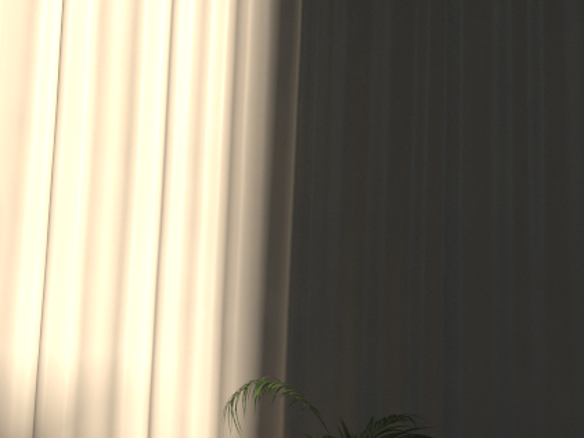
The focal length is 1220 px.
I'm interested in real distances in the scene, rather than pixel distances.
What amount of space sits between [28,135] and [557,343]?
3.06m

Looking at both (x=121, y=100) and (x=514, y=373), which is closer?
(x=514, y=373)

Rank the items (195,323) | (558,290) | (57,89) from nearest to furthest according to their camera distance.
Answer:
(558,290)
(195,323)
(57,89)

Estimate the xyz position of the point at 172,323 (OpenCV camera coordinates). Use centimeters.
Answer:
(-63, 55, 637)

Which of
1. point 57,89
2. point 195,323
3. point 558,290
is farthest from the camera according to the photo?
point 57,89

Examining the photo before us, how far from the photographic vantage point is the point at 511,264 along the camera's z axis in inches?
236

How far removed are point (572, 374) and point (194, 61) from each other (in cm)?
254

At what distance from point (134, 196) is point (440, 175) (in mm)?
1633

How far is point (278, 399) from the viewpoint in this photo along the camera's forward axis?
6170 mm

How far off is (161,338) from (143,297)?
0.28 m

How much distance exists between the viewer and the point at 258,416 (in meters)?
6.22

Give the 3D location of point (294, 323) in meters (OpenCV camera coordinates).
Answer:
(0.01, 0.53, 6.13)

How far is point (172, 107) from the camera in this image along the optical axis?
6554mm

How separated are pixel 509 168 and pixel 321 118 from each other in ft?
3.24

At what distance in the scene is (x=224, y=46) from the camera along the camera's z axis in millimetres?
6601

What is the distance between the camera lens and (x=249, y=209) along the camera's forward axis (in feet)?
20.9

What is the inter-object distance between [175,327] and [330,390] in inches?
34.9

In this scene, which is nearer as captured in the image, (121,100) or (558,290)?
(558,290)

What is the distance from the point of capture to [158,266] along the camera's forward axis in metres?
6.44

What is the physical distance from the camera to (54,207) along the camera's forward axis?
6.59 meters

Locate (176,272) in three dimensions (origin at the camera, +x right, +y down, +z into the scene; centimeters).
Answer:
(-61, 28, 642)

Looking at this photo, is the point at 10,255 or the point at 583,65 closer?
the point at 583,65

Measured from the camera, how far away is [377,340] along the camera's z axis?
6097 millimetres
